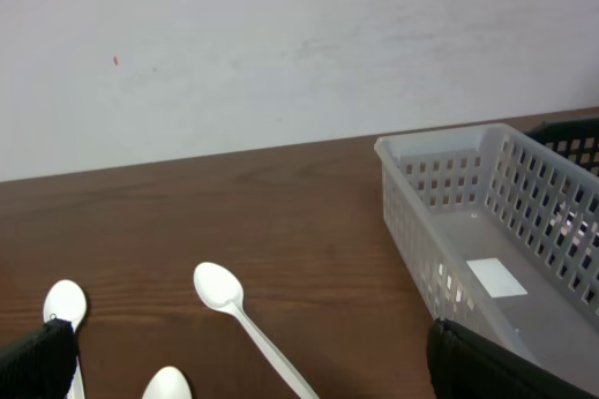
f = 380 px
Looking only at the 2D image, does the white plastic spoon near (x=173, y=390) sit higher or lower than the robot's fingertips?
lower
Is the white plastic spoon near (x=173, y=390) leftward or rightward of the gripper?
left
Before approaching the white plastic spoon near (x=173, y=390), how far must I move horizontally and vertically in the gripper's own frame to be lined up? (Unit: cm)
left 5.0 cm, down 15.5 cm
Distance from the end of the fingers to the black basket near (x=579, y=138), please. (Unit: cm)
41.3 cm
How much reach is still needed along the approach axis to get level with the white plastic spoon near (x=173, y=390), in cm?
10.6 cm
